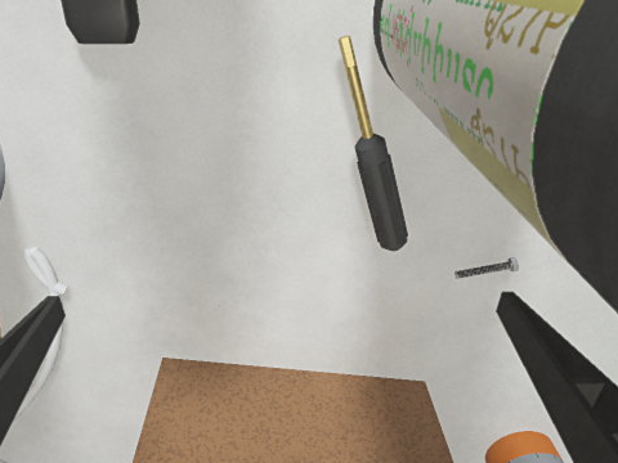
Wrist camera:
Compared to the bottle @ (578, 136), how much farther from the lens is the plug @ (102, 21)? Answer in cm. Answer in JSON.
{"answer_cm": 10.2}
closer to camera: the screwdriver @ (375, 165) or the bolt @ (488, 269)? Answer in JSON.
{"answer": "screwdriver"}
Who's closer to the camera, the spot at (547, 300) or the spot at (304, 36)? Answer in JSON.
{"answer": "spot at (304, 36)"}
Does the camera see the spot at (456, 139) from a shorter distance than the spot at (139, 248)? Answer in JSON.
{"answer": true}
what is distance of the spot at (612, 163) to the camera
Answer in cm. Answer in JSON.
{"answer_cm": 5.0}
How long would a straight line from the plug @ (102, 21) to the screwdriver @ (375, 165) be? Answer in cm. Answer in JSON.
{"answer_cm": 10.9}
